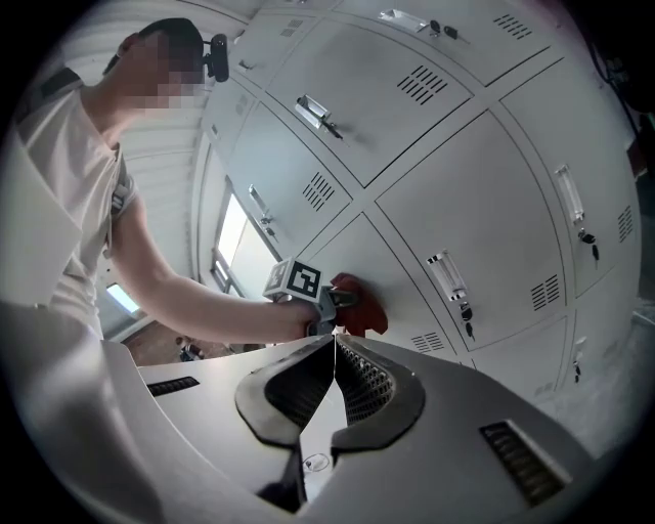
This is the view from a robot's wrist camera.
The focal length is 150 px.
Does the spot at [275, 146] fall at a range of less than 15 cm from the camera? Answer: no
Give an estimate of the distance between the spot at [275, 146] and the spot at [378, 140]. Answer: ~23.0 cm
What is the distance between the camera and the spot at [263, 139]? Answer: ~30.3 cm
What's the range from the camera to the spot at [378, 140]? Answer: ~19.7 cm
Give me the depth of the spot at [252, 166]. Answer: ~34.9 cm
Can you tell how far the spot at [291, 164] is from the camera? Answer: ~29.2 cm
